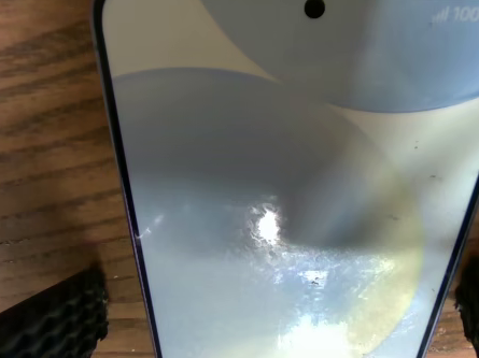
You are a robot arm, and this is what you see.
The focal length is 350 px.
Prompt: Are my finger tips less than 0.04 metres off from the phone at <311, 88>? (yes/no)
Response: No.

